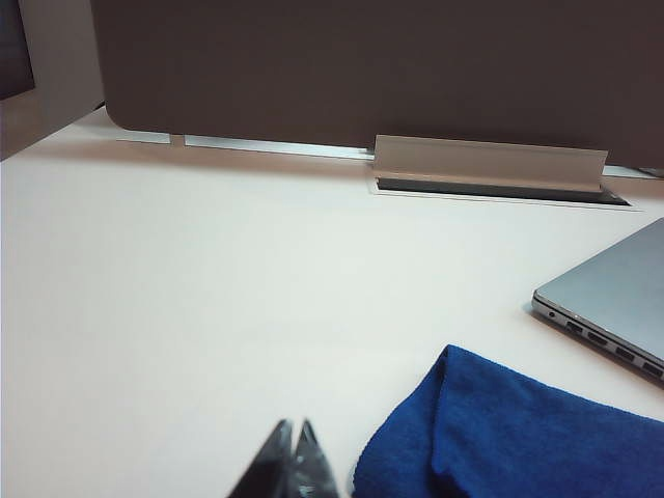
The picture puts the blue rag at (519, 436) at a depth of 29 centimetres.
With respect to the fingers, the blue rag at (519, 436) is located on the right.
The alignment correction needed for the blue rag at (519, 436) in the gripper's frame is 12 centimetres to the right and 16 centimetres down.
